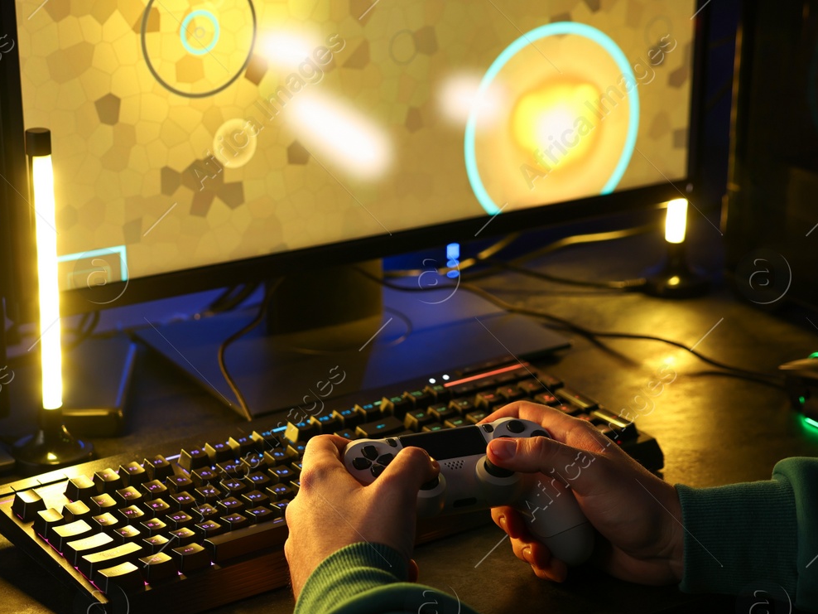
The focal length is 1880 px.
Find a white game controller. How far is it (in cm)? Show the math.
Pixel: (484, 481)
Opposite edges: (357, 439), (593, 529)
Apparent size = √((593 − 357)² + (529 − 439)²) = 253 px
Physical size ≈ 14.5 cm
Distance from the camera = focal length × physical size ÷ apparent size = 1880 × 14.5 ÷ 253 = 107.7 cm
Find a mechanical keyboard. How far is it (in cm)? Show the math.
Pixel: (237, 503)
Opposite edges: (30, 556), (597, 402)
Apparent size = √((597 − 30)² + (556 − 402)²) = 588 px
Physical size ≈ 34.8 cm
Distance from the camera = focal length × physical size ÷ apparent size = 1880 × 34.8 ÷ 588 = 111.3 cm
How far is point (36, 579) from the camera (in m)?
1.105
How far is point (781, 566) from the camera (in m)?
1.072
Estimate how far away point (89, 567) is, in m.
1.063
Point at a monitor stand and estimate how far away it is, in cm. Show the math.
Pixel: (345, 337)
Opposite edges: (154, 349), (568, 340)
Apparent size = √((568 − 154)² + (349 − 340)²) = 414 px
Physical size ≈ 30.8 cm
Distance from the camera = focal length × physical size ÷ apparent size = 1880 × 30.8 ÷ 414 = 139.9 cm
